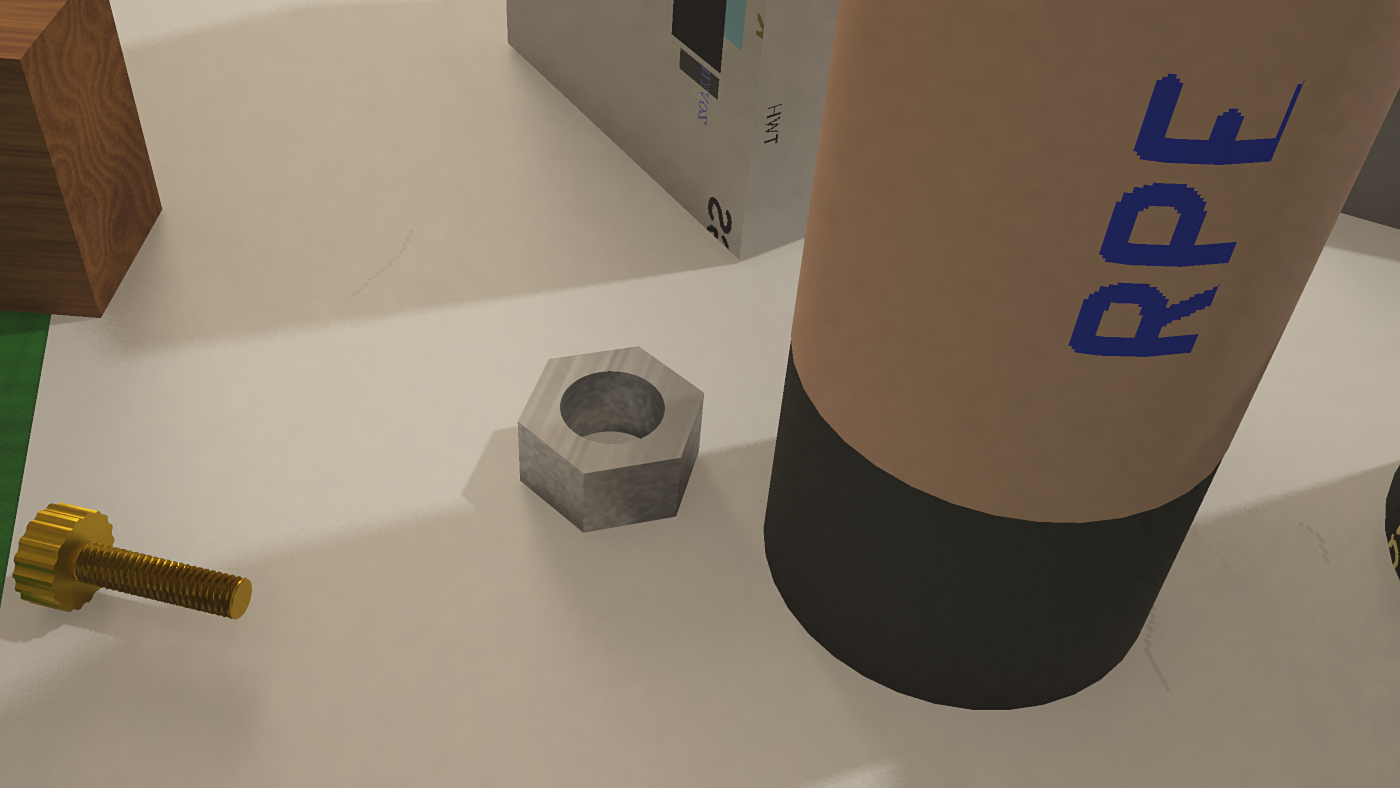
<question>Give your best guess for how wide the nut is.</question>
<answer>28 millimetres.</answer>
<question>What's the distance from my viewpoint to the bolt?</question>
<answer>187 millimetres.</answer>
